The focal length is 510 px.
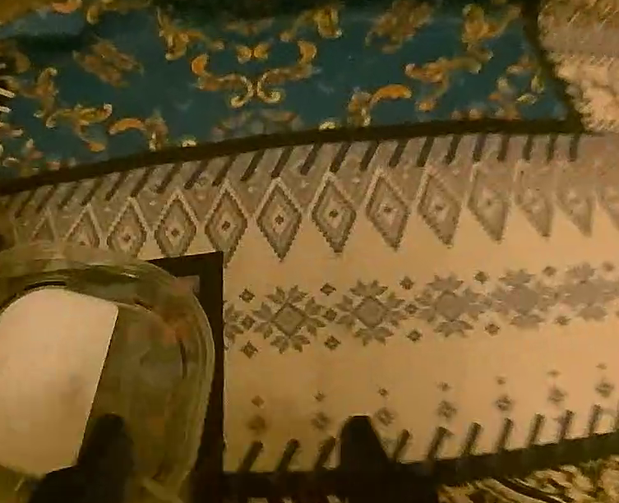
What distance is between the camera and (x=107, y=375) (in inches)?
5.16

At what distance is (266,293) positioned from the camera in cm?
14.8

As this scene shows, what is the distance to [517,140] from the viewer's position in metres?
0.169

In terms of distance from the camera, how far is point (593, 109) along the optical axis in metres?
0.175

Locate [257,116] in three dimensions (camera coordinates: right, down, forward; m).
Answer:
(-0.018, -0.050, 0.180)

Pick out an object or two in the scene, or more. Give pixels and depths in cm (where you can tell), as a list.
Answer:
- patchwork tablecloth (490,296): 14.3 cm
- clear plastic cup (122,338)

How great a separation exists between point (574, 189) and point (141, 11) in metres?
0.189

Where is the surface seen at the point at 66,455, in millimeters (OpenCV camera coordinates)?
(-63, 53, 113)

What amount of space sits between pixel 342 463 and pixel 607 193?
0.129 metres

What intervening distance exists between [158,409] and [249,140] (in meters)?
0.096

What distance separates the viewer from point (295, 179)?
16.6 centimetres

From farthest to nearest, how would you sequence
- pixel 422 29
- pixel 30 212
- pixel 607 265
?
pixel 422 29, pixel 30 212, pixel 607 265

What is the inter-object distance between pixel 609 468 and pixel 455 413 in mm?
52

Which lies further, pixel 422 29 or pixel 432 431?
pixel 422 29

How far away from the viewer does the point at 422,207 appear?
15.8 cm

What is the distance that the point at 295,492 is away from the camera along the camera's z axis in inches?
4.75

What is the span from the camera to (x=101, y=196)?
16.9cm

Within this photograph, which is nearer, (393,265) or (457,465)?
(457,465)
